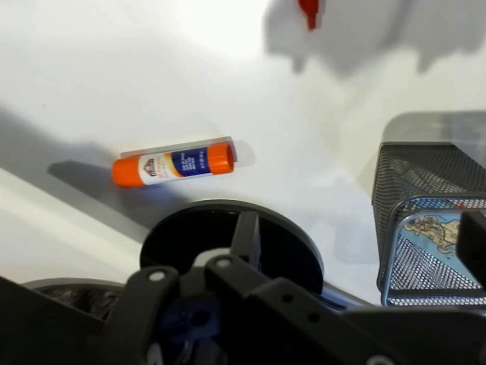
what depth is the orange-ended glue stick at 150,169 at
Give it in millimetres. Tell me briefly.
The range from the camera to the orange-ended glue stick at 150,169 is 320 mm.
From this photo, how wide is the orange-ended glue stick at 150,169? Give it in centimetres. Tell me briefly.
The width of the orange-ended glue stick at 150,169 is 2.4 cm.
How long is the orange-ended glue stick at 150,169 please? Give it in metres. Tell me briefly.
Physically, the orange-ended glue stick at 150,169 is about 0.110 m in length.
